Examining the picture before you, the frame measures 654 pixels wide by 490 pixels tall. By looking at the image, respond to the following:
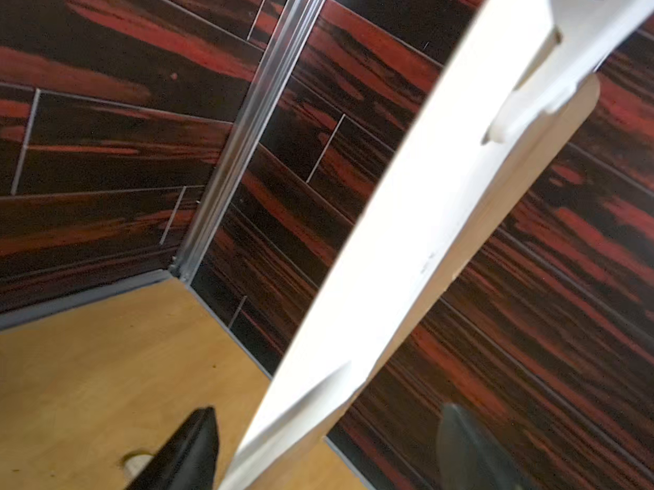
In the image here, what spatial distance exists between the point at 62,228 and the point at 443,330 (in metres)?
0.48

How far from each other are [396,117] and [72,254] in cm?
44.0

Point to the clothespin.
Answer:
(570, 43)

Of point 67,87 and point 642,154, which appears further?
point 642,154

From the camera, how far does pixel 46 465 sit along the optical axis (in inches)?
12.92

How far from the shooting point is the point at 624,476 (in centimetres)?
41.1

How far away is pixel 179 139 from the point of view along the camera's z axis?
17.87 inches

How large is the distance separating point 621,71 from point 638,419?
343 mm

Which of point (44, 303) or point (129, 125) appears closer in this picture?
point (129, 125)

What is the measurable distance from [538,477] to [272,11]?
636mm

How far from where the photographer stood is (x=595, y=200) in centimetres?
37.3

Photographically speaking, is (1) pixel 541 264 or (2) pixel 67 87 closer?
(2) pixel 67 87

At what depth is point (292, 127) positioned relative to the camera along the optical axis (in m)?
0.51

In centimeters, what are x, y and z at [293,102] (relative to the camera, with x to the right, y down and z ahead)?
(-4.8, -19.3, 49.7)

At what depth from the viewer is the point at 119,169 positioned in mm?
411

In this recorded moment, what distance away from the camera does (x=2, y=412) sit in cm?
33.8

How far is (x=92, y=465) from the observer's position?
34.8cm

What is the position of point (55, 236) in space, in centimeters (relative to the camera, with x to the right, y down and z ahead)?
(-31.5, -1.1, 40.5)
